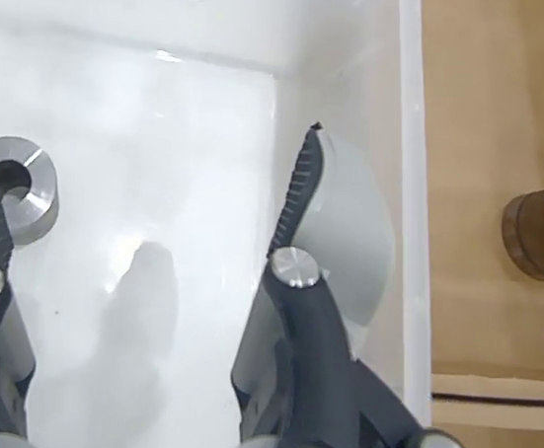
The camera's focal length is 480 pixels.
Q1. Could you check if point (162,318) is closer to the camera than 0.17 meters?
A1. no

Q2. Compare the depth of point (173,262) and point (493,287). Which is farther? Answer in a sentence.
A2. The more distant is point (493,287).

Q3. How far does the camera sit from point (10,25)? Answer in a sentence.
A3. It's 0.215 meters away.

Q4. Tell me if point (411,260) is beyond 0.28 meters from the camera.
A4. no

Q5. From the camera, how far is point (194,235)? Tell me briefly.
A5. Looks like 0.241 meters.

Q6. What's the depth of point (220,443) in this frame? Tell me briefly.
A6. Roughly 0.233 meters.

